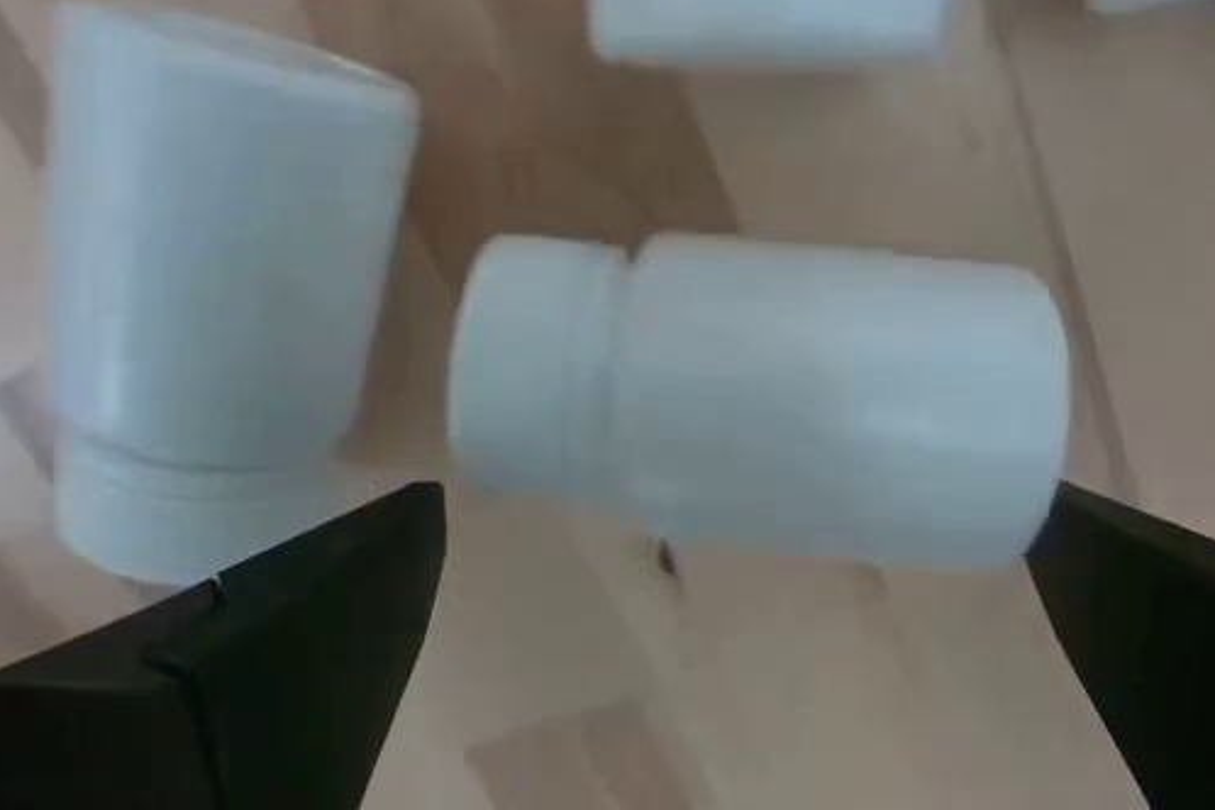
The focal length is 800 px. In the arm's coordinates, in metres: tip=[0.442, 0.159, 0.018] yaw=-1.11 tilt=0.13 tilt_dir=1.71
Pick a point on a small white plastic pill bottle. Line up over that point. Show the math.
Small white plastic pill bottle: pixel (769, 411)
Going straight down, the gripper lands at: (739, 509)
Offset right in the picture: about 0.003 m
Offset up in the picture: about 0.020 m
Picture right, in the arm's axes = (cos(yaw), sin(yaw)) = (cos(-1.11), sin(-1.11)) = (0.445, -0.896)
Picture up, in the arm's axes = (-sin(yaw), cos(yaw)) = (0.896, 0.445)
Move = offset right * picture right + offset up * picture up = 0.003 * (0.445, -0.896) + 0.020 * (0.896, 0.445) = (0.019, 0.006) m
Goal = tip + move = (0.442, 0.159) + (0.019, 0.006) = (0.461, 0.165) m
Length of the move = sqrt(0.019^2 + 0.006^2) = 0.01992 m
Lined up already (within 0.02 m)? 0.01992 < 0.02, so yes
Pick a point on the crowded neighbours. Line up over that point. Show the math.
Crowded neighbours: pixel (208, 298)
Going straight down, the gripper lands at: (739, 509)
Offset right in the picture: about -0.063 m
Offset up in the picture: about 0.031 m
Picture right, in the arm's axes = (cos(yaw), sin(yaw)) = (cos(-1.11), sin(-1.11)) = (0.445, -0.896)
Picture up, in the arm's axes = (-sin(yaw), cos(yaw)) = (0.896, 0.445)
Move = offset right * picture right + offset up * picture up = -0.063 * (0.445, -0.896) + 0.031 * (0.896, 0.445) = (0.000, 0.070) m
Goal = tip + move = (0.442, 0.159) + (0.000, 0.070) = (0.442, 0.229) m
Length of the move = sqrt(0.000^2 + 0.070^2) = 0.070 m
Lined up already (within 0.02 m)? 0.070 >= 0.02, so no
